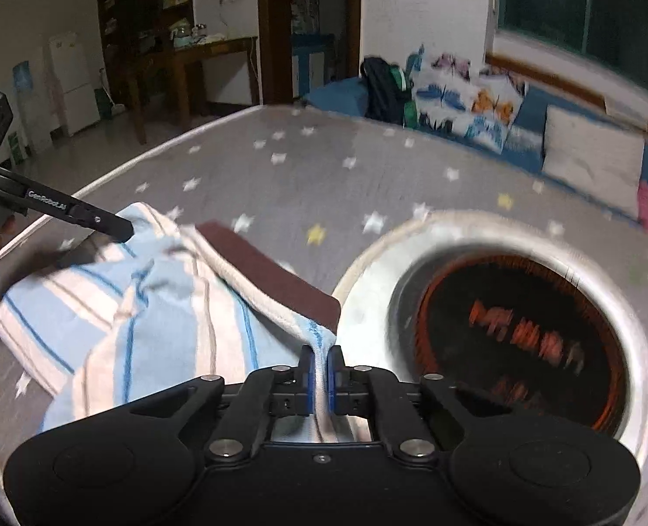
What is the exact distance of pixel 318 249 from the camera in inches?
11.51

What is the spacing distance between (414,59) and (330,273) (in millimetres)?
1717

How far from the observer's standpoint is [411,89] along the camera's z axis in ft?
4.818

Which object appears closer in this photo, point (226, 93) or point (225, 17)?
point (225, 17)

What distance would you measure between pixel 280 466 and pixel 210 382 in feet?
0.134

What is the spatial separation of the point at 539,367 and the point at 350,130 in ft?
1.536

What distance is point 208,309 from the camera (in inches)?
8.12

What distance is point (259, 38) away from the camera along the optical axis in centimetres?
206.3

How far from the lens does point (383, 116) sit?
4.286 feet

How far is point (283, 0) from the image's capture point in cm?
193.6

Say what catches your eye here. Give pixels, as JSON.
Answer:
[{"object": "dark brown band", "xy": [270, 267]}]

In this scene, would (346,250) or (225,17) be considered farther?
(225,17)

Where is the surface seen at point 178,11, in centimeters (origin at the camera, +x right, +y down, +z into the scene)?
(-146.6, -258.8, 234.8)

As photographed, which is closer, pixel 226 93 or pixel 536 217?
pixel 536 217

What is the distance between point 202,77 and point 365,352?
3.219 meters

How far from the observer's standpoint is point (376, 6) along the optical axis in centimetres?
152.9

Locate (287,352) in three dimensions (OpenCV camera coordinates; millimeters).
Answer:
(-21, 51, 182)

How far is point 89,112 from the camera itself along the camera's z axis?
310.6 centimetres
